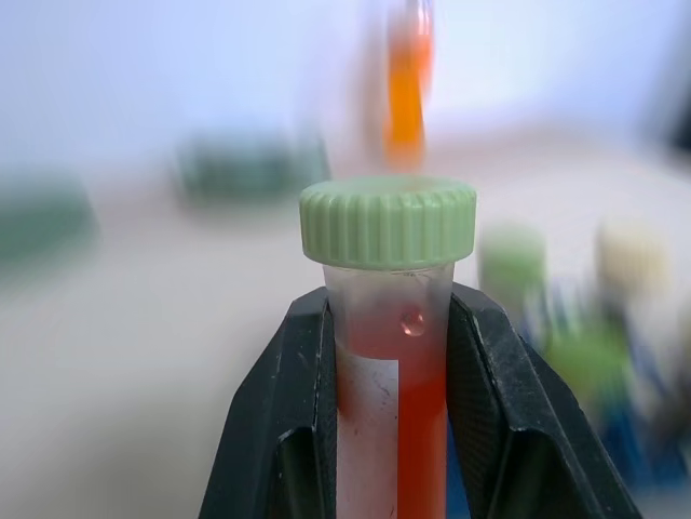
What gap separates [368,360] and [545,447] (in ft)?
0.107

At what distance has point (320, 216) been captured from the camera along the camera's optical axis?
0.242 ft

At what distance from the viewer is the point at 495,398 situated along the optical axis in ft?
0.203

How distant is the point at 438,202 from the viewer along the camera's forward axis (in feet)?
0.228

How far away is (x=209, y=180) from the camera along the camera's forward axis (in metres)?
0.529

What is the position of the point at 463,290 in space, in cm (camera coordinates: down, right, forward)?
(0.6, 2.4, 8.7)

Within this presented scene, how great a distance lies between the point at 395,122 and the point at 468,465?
60.8 cm

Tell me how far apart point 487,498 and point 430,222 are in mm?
43

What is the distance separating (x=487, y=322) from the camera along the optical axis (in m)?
0.075

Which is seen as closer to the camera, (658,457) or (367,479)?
(367,479)

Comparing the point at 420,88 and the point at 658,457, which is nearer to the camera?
the point at 658,457

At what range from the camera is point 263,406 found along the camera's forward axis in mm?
62

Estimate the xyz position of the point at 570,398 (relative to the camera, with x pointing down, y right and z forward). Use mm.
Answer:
(20, 33, 62)

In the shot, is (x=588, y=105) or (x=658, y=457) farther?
(x=588, y=105)

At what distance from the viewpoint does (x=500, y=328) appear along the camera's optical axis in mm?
74

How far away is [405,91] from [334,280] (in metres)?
0.580

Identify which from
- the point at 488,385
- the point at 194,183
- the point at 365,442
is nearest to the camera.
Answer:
the point at 488,385

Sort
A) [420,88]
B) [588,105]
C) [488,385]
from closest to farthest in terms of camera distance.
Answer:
[488,385], [420,88], [588,105]

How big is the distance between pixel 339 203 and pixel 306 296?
0.026 metres

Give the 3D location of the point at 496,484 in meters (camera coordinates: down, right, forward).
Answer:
(0.033, 0.022, 0.062)

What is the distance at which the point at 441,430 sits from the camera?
0.088 meters

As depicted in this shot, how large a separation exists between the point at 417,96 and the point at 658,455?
51.9cm

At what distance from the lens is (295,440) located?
58 mm
